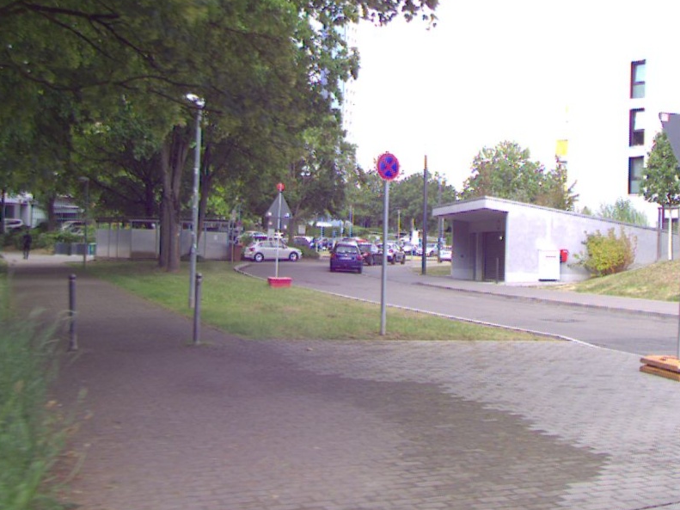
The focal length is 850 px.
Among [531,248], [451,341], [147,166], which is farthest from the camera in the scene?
[147,166]

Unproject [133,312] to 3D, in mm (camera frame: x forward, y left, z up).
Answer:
(14581, 3529, -940)

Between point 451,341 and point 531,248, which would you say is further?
point 531,248

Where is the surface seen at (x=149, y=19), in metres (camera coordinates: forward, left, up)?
(7.86, 1.78, 2.11)

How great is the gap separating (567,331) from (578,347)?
2.75 meters

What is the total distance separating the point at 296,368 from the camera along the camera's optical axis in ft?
30.5

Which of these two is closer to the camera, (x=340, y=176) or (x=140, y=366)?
(x=140, y=366)

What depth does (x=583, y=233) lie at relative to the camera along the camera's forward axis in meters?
33.6

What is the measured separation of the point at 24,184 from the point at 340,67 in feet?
77.2

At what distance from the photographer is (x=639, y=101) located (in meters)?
50.7

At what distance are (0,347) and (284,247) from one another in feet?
180

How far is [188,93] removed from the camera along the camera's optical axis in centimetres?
892

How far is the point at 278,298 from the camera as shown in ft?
62.0

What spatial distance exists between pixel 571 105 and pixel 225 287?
3844 cm

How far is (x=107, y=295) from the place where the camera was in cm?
1880

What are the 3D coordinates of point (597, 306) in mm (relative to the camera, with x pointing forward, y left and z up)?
(21035, -6427, -1233)

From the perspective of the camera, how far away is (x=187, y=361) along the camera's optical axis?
9.51m

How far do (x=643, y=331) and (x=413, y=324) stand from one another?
456cm

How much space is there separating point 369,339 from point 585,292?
1341 cm

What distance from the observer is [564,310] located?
19.8m

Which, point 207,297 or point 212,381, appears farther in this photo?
point 207,297

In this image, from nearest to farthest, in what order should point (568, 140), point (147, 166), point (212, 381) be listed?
point (212, 381) < point (147, 166) < point (568, 140)

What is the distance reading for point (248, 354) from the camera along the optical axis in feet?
32.8
